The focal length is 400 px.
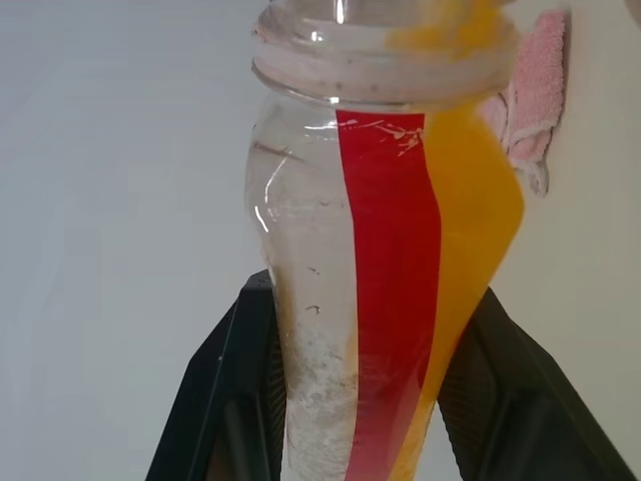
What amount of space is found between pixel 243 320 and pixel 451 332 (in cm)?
3.6

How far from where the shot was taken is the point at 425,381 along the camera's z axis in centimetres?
7.2

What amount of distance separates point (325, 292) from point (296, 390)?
0.89 inches

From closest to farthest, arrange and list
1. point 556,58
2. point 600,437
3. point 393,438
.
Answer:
point 600,437, point 393,438, point 556,58

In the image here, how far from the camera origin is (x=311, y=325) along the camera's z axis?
0.229ft

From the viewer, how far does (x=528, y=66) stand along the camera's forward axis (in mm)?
371

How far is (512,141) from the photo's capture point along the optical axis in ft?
1.258

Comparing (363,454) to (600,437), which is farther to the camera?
(363,454)

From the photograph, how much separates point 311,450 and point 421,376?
3.4cm

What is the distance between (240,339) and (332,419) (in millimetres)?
27

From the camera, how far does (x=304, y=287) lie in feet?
0.233

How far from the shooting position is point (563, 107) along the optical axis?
1.151 feet

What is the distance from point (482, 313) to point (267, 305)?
38mm

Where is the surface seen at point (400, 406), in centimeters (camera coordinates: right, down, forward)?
(1.5, 3.2, 7.5)

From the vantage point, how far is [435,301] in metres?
0.067

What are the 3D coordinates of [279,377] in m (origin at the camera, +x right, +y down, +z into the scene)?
(-0.008, 0.025, 0.073)

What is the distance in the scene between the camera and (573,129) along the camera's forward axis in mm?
338

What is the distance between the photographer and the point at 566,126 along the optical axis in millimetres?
347

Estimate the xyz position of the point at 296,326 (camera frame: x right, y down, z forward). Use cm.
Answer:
(-0.5, 1.5, 7.1)

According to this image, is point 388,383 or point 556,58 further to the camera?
point 556,58

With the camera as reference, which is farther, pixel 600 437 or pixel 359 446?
pixel 359 446

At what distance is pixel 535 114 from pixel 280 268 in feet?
1.230

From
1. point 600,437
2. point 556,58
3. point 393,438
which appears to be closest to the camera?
point 600,437
